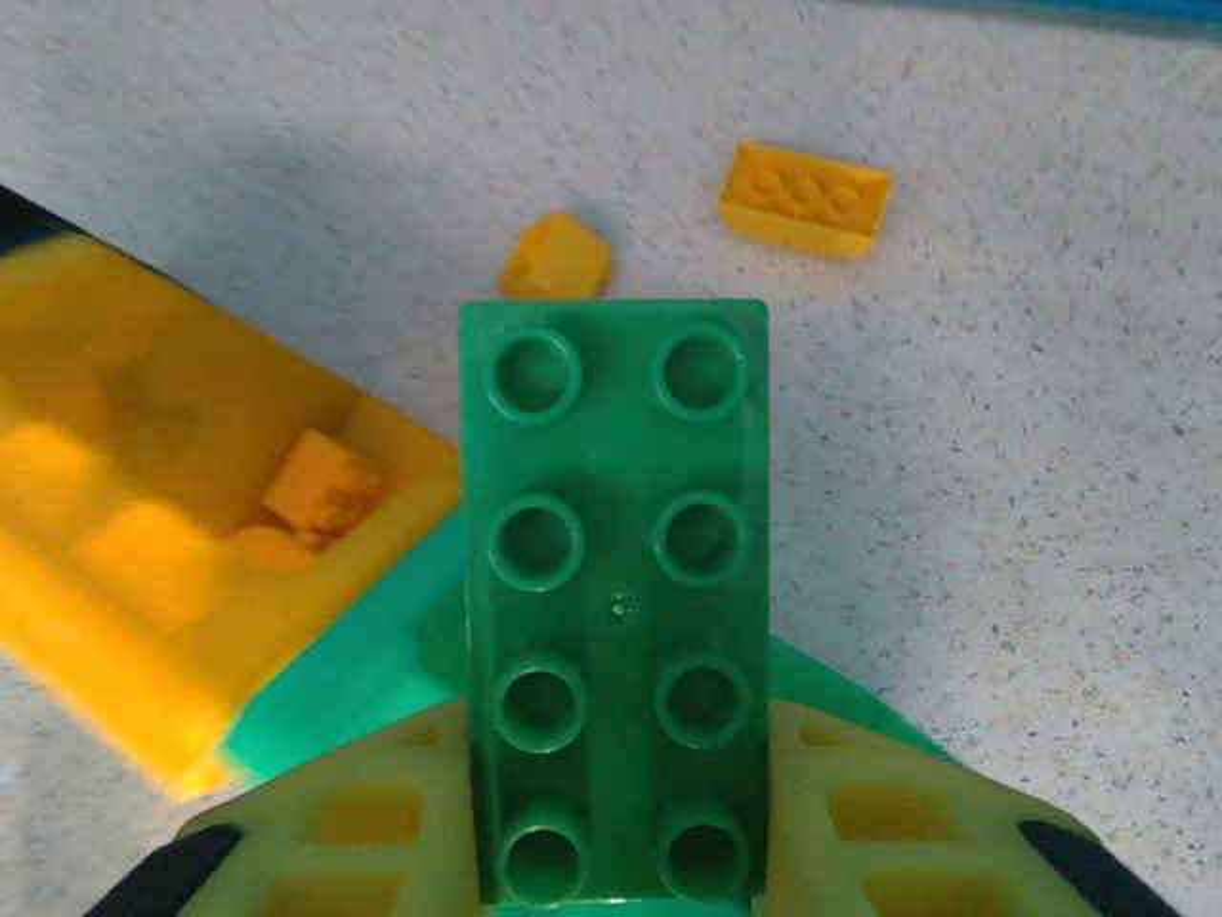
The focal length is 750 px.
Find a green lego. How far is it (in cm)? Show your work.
Pixel: (617, 415)
Opposite edges: (467, 604), (765, 600)
Size in pixels = √((765 − 467)² + (604 − 600)²) = 298 px
Real size ≈ 3.1 cm
Distance from the camera = focal length × real size / size in pixels = 750 × 3.1 / 298 = 7.8 cm
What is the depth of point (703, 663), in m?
0.074
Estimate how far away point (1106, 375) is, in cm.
28.8
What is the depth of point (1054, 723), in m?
0.256
